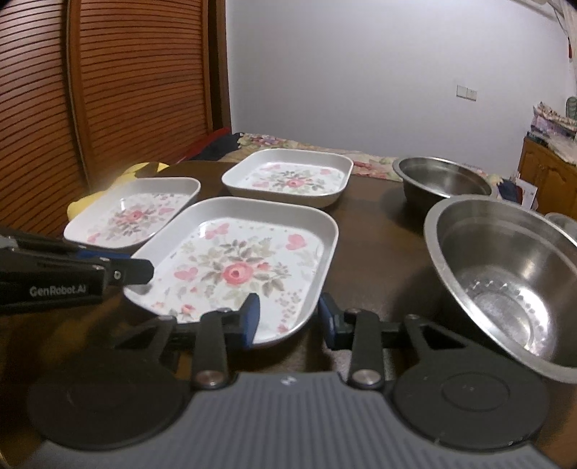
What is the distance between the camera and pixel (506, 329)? 13.7cm
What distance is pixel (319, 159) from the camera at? 38.2cm
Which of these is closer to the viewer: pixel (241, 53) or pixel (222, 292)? Pixel (222, 292)
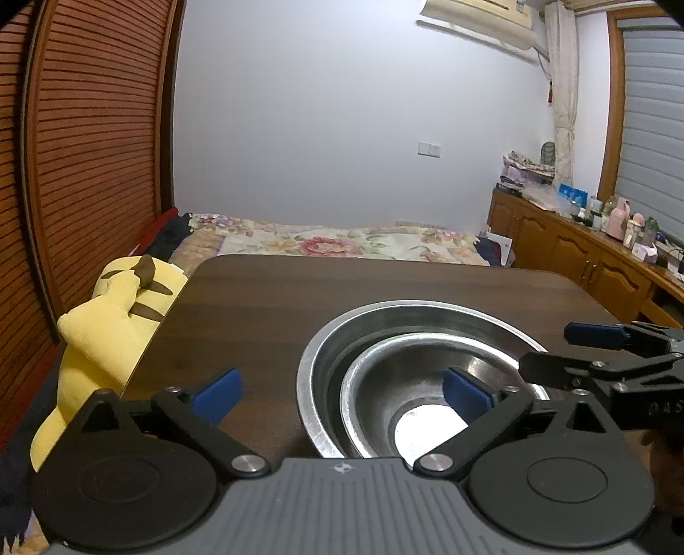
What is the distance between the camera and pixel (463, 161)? 213.4cm
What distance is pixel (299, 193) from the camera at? 215.7cm
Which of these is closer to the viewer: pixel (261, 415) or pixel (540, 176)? Pixel (261, 415)
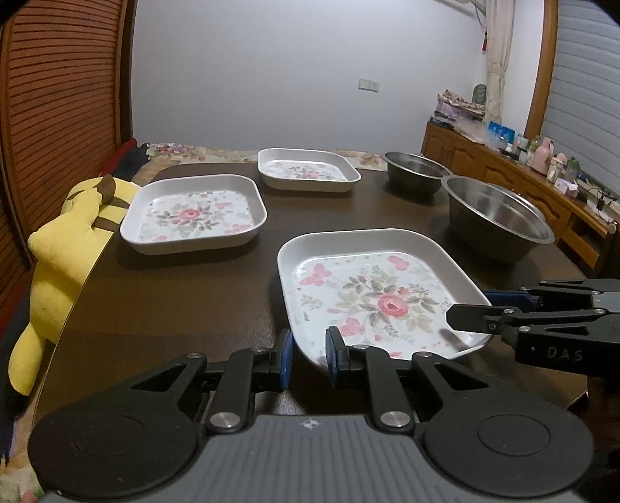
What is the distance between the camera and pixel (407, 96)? 199.0cm
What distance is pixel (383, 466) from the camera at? 4.6cm
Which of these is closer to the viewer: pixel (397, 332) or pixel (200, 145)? Pixel (397, 332)
